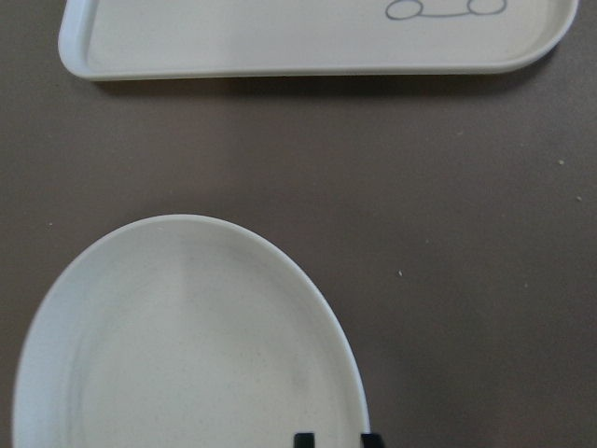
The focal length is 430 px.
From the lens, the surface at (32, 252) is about 28.2 cm away.
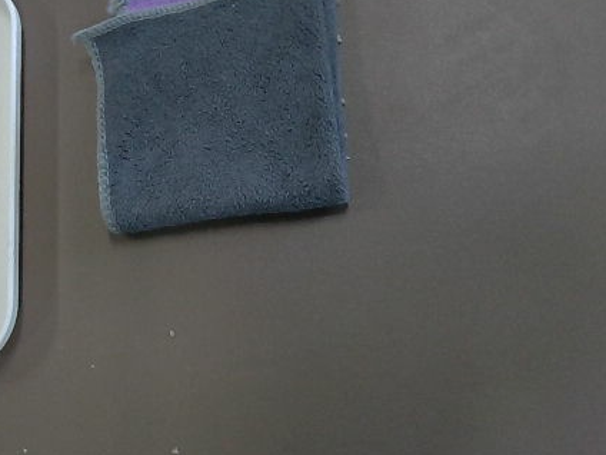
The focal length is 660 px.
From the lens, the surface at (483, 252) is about 30.6 cm away.
